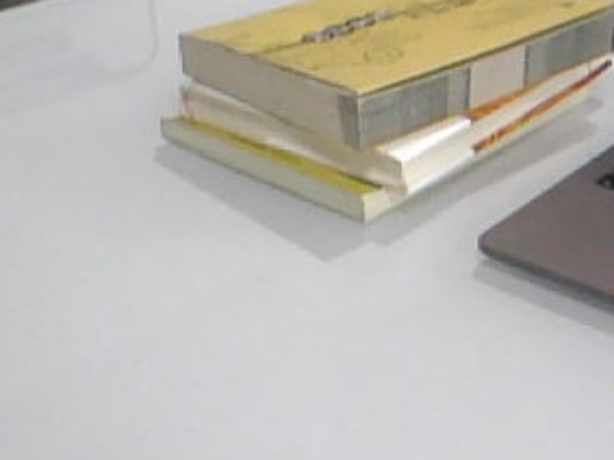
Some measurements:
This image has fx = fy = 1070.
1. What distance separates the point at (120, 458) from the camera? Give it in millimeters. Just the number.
389
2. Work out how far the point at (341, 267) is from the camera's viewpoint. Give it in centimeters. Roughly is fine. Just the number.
50
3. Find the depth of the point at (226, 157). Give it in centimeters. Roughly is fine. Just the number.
59
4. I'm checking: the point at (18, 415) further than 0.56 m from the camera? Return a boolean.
False
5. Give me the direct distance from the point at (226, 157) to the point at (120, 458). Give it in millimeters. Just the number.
233
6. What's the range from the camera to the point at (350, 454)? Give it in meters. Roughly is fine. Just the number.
0.38
